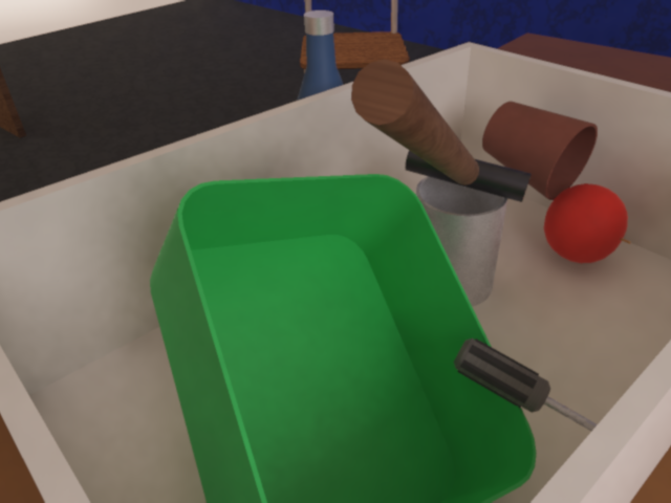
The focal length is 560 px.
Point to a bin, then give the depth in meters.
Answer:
(328, 348), 0.404 meters

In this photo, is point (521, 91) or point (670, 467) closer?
point (670, 467)

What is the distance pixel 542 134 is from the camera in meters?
0.56

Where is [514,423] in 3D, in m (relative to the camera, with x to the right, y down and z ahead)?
(0.113, 0.109, 0.352)

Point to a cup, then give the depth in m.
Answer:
[540, 145], 0.554 m

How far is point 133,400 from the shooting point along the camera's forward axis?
18.53 inches

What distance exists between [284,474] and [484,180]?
0.30 meters

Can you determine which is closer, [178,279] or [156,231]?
[178,279]

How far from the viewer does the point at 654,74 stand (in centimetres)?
106.1

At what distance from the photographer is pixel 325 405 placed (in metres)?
0.38

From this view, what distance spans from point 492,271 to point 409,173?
8.34 inches

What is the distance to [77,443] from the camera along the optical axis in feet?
1.44

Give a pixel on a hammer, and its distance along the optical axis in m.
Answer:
(427, 132), 0.258 m

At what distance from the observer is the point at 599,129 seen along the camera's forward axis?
23.53 inches

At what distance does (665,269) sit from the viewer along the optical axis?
1.915 ft

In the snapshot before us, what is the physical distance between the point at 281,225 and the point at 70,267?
0.592 ft

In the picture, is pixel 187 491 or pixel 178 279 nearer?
pixel 178 279

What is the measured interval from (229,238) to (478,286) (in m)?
0.26

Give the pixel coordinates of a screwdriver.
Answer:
(511, 379)

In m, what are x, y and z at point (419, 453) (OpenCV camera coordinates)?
(0.060, 0.142, 0.394)

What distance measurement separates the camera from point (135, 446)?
0.43m
